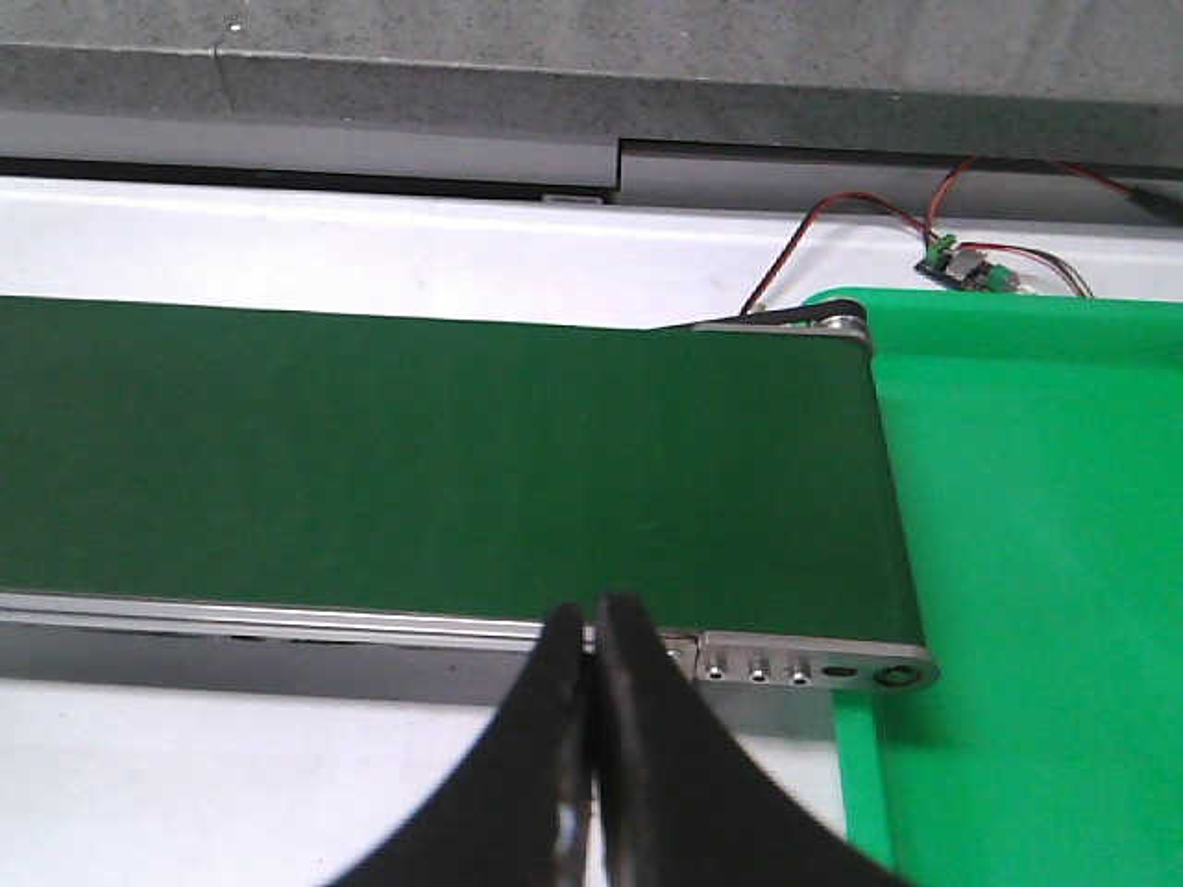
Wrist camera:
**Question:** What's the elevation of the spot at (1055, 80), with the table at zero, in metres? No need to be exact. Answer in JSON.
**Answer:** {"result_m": 0.09}

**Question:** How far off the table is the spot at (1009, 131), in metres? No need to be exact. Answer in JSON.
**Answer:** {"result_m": 0.07}

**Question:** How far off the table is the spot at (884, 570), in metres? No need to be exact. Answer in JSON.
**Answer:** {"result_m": 0.07}

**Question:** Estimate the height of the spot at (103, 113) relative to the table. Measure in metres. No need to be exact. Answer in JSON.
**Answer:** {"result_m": 0.05}

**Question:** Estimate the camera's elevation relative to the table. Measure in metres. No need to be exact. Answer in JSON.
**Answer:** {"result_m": 0.35}

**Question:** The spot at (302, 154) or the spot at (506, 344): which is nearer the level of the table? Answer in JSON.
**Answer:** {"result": "spot at (302, 154)"}

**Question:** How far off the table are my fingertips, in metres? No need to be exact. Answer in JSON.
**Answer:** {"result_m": 0.24}

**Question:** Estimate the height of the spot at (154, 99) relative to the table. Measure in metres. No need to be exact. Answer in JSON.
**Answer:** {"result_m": 0.06}

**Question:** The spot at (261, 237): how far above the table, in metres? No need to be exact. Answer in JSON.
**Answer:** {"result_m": 0.00}

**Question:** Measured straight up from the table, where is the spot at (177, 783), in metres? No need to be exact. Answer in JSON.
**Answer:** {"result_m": 0.00}

